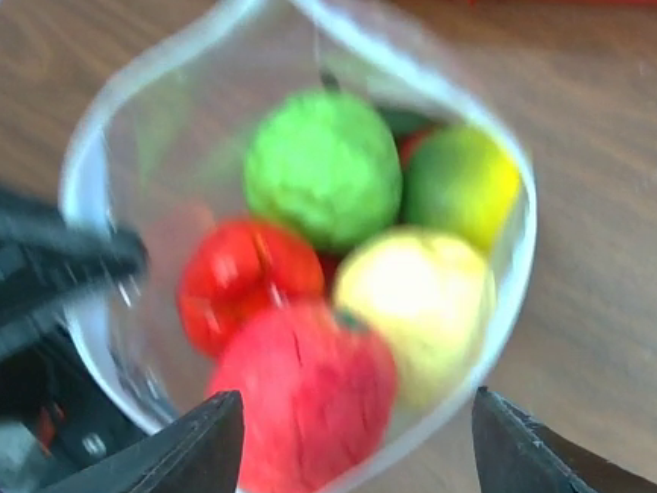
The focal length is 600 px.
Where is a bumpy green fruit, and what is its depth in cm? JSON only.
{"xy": [323, 175], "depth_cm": 25.2}
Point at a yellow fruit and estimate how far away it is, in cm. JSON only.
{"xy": [418, 284], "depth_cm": 22.8}
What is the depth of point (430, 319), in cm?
22.6
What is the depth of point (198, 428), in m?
0.112
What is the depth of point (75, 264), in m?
0.186
